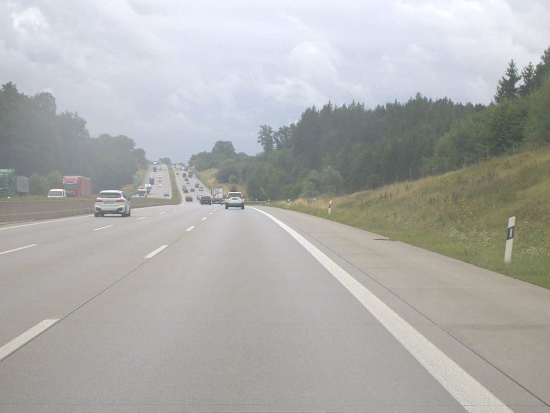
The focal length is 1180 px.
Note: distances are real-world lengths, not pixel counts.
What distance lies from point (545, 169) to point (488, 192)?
9.43 feet

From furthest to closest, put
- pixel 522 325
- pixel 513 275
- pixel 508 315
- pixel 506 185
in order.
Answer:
pixel 506 185 > pixel 513 275 > pixel 508 315 > pixel 522 325

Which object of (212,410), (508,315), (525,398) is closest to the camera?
(212,410)

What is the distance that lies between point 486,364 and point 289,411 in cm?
277

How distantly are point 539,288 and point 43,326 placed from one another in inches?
346

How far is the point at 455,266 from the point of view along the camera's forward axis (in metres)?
23.8

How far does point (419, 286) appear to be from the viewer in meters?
18.8

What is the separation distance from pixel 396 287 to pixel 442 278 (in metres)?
2.12

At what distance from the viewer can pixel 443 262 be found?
25.0 m

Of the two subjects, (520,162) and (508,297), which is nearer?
(508,297)

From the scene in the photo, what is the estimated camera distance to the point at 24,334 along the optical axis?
1227cm

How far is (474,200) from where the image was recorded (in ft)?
183

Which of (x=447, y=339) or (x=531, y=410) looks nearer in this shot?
(x=531, y=410)

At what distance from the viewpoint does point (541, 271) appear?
70.9 feet

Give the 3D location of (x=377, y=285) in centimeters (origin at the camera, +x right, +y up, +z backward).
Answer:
(164, -126, -1879)

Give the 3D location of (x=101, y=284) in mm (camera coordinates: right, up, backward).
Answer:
(-2753, -1223, -18714)

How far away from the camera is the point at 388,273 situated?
2161 centimetres

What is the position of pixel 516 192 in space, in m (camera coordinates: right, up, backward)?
(10.09, 0.56, -49.22)

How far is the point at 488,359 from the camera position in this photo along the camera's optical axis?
35.4ft

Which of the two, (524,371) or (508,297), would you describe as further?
(508,297)

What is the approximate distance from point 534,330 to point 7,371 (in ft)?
19.6

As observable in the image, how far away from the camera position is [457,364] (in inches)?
412

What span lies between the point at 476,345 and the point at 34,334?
14.9ft
